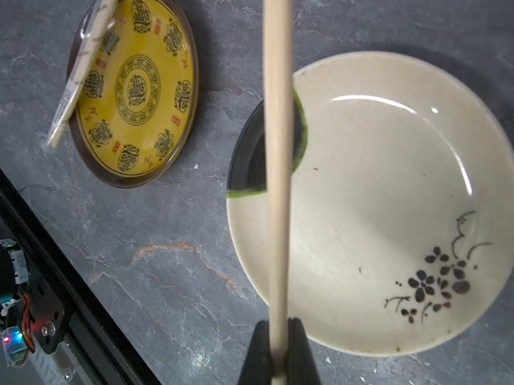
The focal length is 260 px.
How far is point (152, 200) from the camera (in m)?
0.227
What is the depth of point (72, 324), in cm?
27.9
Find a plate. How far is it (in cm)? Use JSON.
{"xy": [397, 176], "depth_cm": 14.3}
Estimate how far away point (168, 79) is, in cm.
20.8
